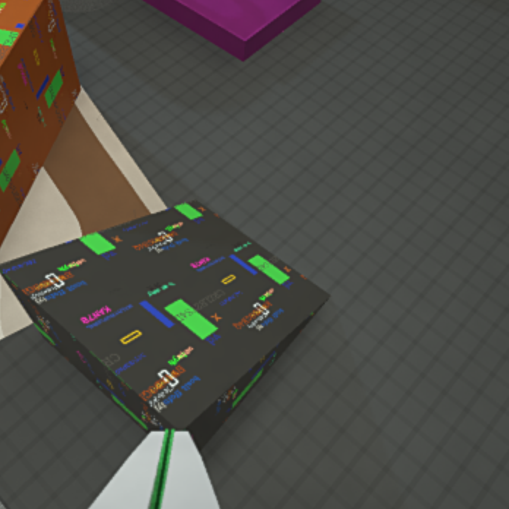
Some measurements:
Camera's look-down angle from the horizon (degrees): 58
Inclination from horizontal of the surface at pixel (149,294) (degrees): 32
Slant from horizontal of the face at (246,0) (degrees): 0
